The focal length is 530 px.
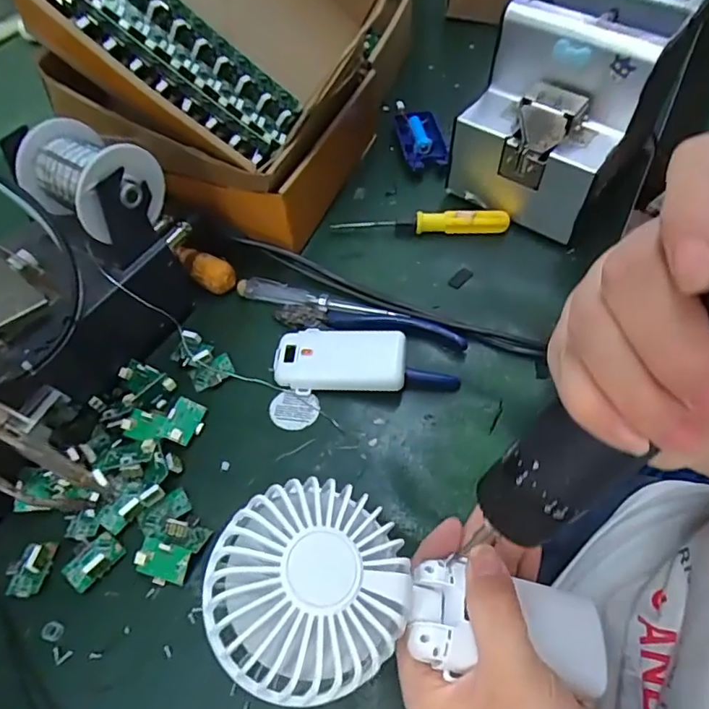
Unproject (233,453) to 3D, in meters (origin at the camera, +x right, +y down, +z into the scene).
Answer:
(-0.081, 0.067, 0.365)

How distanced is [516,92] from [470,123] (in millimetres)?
54

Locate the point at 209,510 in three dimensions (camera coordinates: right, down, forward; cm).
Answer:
(-9.2, 9.9, 34.4)

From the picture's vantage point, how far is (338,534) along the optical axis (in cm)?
23.3

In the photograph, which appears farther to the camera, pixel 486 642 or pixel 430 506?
pixel 430 506

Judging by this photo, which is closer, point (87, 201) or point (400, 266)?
point (87, 201)

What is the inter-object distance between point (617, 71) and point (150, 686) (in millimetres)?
500

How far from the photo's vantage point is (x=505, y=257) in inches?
18.07

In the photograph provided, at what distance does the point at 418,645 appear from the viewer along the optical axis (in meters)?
0.233

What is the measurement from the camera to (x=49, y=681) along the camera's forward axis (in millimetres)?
296

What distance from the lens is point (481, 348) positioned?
39.9 cm

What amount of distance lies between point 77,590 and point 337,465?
166 millimetres

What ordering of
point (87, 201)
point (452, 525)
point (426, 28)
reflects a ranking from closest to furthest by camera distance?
point (452, 525), point (87, 201), point (426, 28)

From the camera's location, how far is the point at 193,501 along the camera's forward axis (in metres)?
0.347

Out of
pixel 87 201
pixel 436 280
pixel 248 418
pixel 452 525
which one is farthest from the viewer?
pixel 436 280

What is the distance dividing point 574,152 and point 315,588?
363 mm

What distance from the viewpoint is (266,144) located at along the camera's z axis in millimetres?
392

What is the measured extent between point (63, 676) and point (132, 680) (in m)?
0.038

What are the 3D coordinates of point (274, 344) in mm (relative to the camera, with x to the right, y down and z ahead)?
(-61, -8, 411)

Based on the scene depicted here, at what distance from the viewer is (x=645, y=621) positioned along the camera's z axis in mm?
298

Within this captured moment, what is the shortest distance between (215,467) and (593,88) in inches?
15.84

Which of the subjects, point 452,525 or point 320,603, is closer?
point 320,603

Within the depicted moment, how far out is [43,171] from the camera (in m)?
0.351
